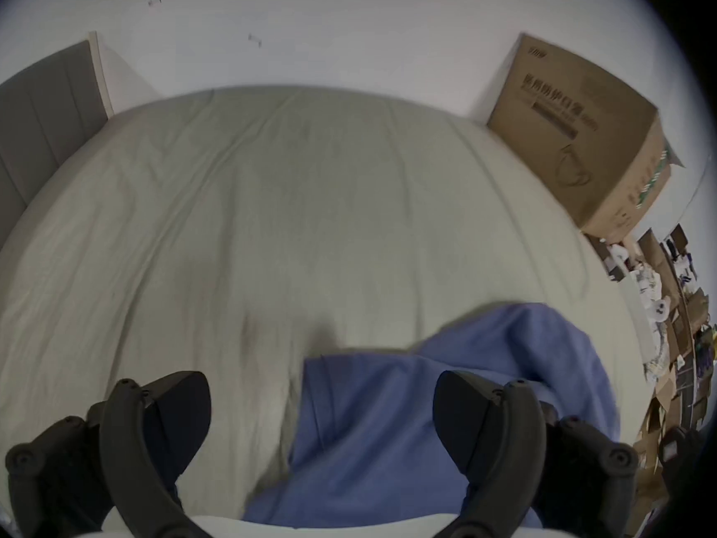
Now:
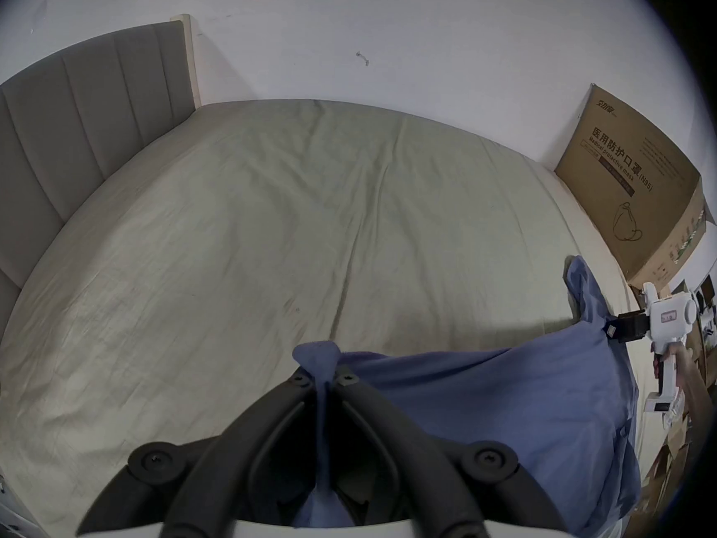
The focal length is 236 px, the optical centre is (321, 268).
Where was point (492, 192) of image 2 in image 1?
[377, 145]
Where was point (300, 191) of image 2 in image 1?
[149, 184]
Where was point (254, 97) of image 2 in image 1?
[158, 98]
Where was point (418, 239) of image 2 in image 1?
[244, 207]
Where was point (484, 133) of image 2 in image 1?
[396, 95]
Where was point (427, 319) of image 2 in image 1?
[224, 290]
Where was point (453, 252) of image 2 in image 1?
[284, 213]
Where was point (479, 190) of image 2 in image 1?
[357, 146]
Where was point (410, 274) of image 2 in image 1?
[219, 244]
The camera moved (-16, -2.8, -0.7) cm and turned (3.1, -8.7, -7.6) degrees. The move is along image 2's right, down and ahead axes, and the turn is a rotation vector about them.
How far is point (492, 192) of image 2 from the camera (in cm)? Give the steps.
Match in image 1: (377, 145)
Lens distortion: too large to triangulate
Depth ≈ 37.9 cm
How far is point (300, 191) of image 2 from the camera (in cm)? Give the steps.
Match in image 1: (149, 184)
Lens distortion: too large to triangulate
Depth ≈ 31.8 cm
